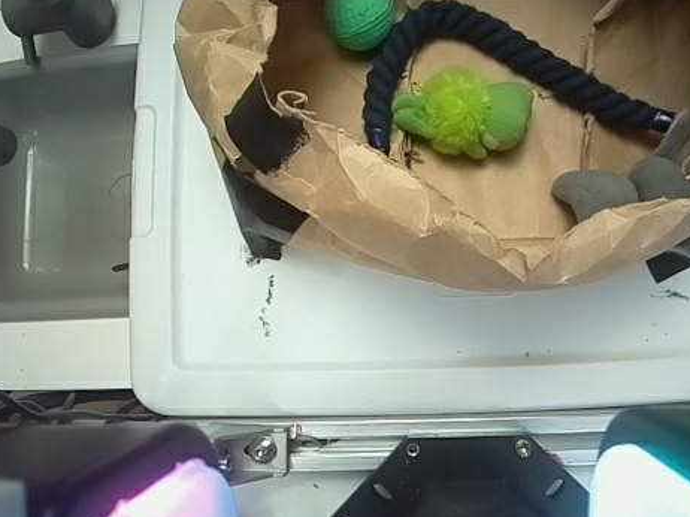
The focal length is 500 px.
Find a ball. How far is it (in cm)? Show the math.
Pixel: (362, 11)
Opposite edges: (324, 12), (395, 12)
Size in the image = 395 - 324 = 71 px
Physical size ≈ 3.9 cm
Distance from the camera = focal length * physical size / size in the image = 500 * 3.9 / 71 = 27.5 cm
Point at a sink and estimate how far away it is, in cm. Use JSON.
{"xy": [33, 197], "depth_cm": 37.0}
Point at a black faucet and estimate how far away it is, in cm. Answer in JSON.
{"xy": [33, 5], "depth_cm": 29.0}
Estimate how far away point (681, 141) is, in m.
0.25
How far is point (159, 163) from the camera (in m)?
0.30
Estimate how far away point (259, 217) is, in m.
0.25
